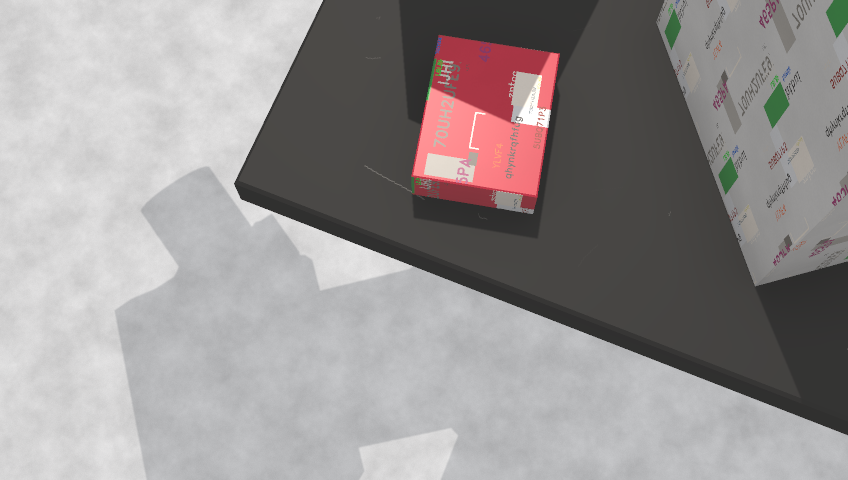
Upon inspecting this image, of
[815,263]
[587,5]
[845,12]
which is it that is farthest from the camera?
[587,5]

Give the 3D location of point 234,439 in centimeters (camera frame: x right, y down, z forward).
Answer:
(-24.4, 25.7, 150.0)

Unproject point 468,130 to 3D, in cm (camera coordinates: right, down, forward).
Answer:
(2.3, -5.7, 60.2)

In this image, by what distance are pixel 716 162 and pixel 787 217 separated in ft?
0.270

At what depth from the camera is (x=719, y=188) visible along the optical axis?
2.030 feet

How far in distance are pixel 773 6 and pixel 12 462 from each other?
1.265 m

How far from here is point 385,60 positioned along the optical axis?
0.645 meters

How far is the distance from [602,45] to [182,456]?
3.333ft

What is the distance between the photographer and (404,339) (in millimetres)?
1539

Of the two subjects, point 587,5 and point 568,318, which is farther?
point 587,5

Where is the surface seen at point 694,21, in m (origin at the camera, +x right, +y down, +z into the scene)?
(0.137, -0.111, 0.591)

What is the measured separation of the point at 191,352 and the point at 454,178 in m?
1.010

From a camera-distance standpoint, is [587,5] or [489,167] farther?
[587,5]

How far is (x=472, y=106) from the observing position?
0.607 meters

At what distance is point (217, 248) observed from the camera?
5.179ft

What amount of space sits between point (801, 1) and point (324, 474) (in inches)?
44.40

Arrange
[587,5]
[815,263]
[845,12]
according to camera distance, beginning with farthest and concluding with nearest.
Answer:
[587,5], [815,263], [845,12]

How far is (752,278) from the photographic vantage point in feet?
1.983

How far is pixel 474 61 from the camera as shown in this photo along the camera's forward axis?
0.615 metres

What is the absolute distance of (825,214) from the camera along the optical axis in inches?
19.53

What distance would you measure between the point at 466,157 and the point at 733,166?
0.135 m

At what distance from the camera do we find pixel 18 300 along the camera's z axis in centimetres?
155.7
